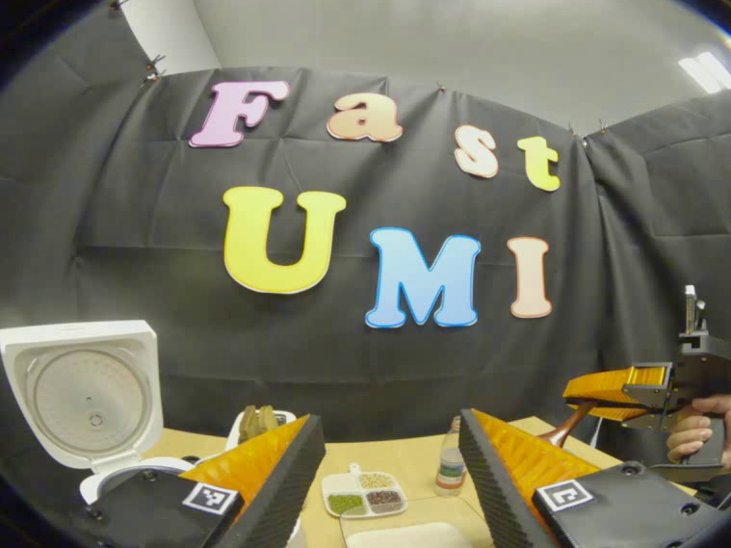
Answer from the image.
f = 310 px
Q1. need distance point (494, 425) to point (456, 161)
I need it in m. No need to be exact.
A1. Somewhere around 1.02 metres.

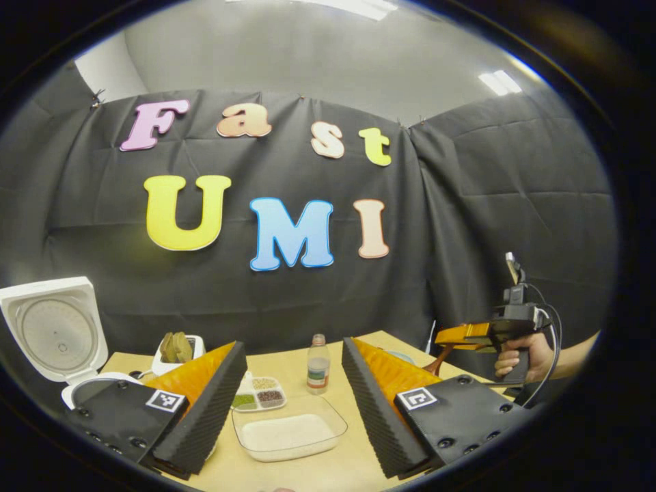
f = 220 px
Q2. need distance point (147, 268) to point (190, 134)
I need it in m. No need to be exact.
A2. Somewhere around 0.67 metres.

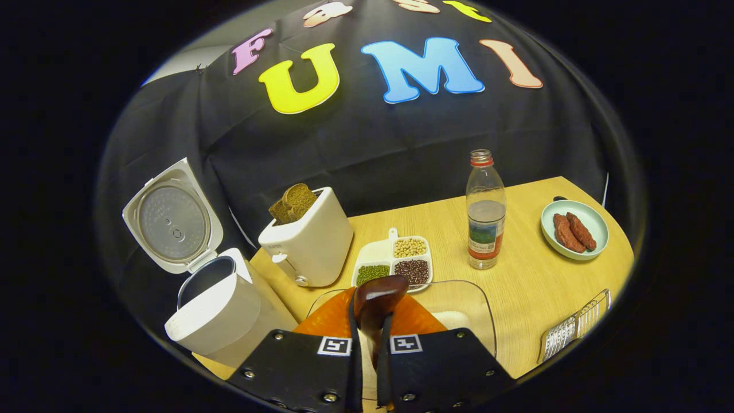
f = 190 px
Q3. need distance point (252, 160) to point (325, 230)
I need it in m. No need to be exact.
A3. Somewhere around 0.55 metres.

